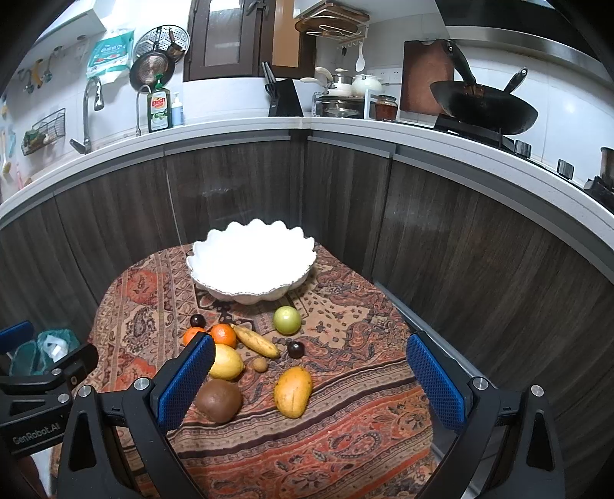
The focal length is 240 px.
[request] Range to pixel (125, 205)? Roughly is fine. Don't use digits.
[reply] Fifty-two centimetres
[request] I'd like to know the distance between pixel (271, 350) and pixel (257, 437). Roughly is fine. Don't use digits.
[reply] Fourteen centimetres
[request] Estimate the camera's range to pixel (271, 350). Roughly is fine. Don't use digits.
[reply] Thirty-four centimetres
[request] Pixel (412, 266) is how far from the camera? Roughly is fine. Don't use digits.
[reply] Forty-eight centimetres
[request] Tell me how far into the scene pixel (257, 437) sits, measured from the camera. Roughly is fine. Don't use digits.
[reply] Twenty-four centimetres
[request] Compute the depth of pixel (160, 246) in camera coordinates. Roughly is fine. Don't use digits.
[reply] Sixty-five centimetres
[request] What's the spatial distance between pixel (395, 341) and pixel (160, 246)? Roughly is fine. Don't use digits.
[reply] Seventy-one centimetres
